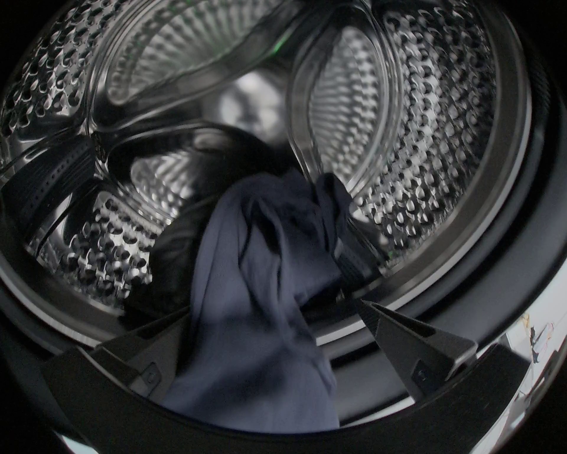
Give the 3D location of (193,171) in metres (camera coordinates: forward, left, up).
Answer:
(0.198, 0.131, 0.080)

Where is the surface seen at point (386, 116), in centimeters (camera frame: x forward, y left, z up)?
(19.9, -18.0, 19.2)

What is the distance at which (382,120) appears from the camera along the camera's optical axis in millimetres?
206

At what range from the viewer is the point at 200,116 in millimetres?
141

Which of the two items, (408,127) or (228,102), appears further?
(408,127)

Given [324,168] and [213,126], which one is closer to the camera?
[213,126]

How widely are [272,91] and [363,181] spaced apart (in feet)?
0.763

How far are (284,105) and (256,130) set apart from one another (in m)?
0.047

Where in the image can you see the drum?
(413, 118)

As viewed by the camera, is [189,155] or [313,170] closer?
[189,155]

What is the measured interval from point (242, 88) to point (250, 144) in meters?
0.069

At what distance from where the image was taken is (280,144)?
189 millimetres

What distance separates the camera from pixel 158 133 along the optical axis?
14.0 centimetres

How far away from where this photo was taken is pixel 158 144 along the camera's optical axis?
0.489 feet

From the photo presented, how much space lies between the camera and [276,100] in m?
0.149

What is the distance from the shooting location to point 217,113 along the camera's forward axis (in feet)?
0.473

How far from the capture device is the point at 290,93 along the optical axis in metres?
0.147

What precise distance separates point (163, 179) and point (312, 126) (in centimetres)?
23.7
